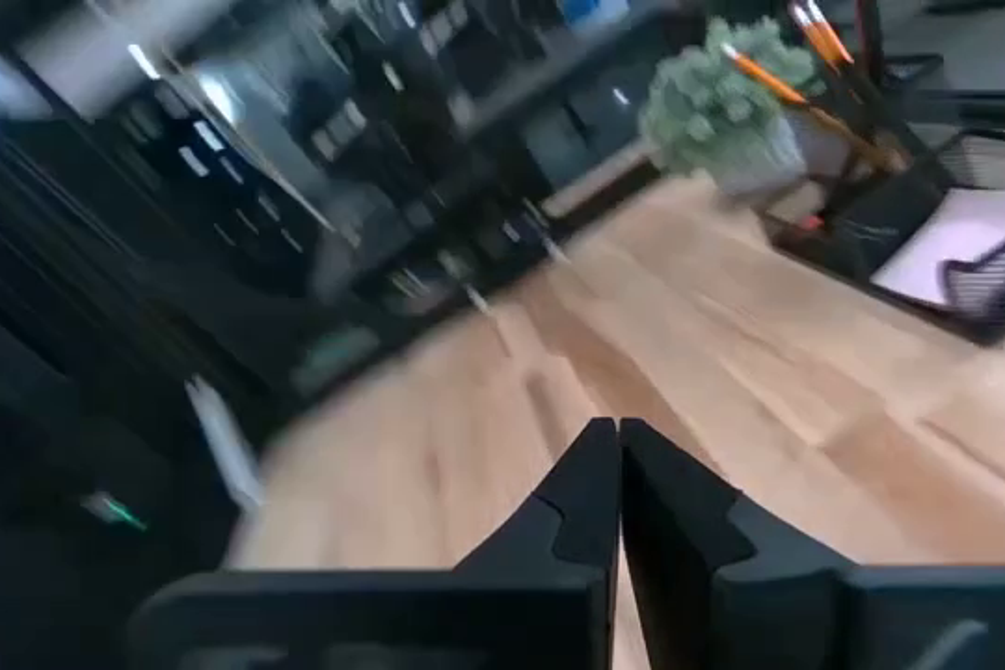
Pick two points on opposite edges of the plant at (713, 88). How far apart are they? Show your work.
Physical span: about 10.8 cm
Edge pixels: (679, 55), (766, 141)
Span in the image = sqrt((766 - 679)^2 + (141 - 55)^2) = 122 px
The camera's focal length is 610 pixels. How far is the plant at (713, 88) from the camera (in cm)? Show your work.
Distance from the camera = focal length * physical span / span in the image = 610 * 10.8 / 122 = 54.0 cm
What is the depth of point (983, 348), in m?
0.30
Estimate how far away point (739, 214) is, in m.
0.55
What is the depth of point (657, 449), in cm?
9.0
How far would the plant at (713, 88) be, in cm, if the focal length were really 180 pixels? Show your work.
Distance from the camera = focal length * physical span / span in the image = 180 * 10.8 / 122 = 15.9 cm
